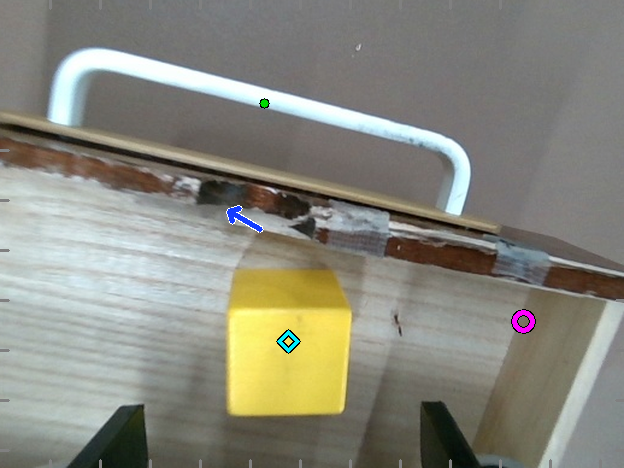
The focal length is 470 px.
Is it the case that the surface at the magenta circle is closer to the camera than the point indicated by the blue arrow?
No.

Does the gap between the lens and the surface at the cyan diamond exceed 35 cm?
No.

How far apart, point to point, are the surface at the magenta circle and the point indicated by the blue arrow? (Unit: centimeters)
16.7 cm.

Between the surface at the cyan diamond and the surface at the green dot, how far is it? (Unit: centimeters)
9.0 cm.

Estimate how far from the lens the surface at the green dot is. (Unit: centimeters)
17.7 cm.

